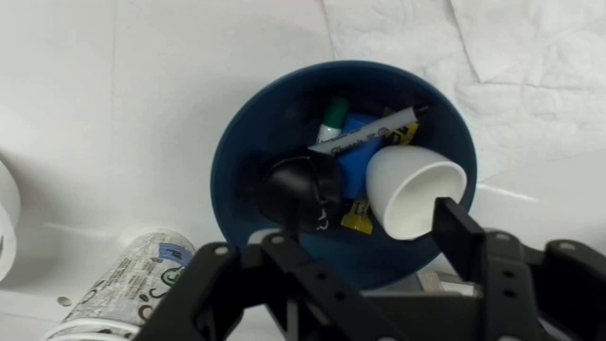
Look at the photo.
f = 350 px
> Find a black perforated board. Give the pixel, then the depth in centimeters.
Can't see any black perforated board.
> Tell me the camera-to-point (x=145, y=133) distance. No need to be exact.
27 centimeters.
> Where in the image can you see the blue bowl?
(x=224, y=156)
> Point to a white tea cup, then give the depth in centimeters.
(x=390, y=175), 23 centimeters
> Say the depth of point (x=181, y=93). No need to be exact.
26 centimeters.
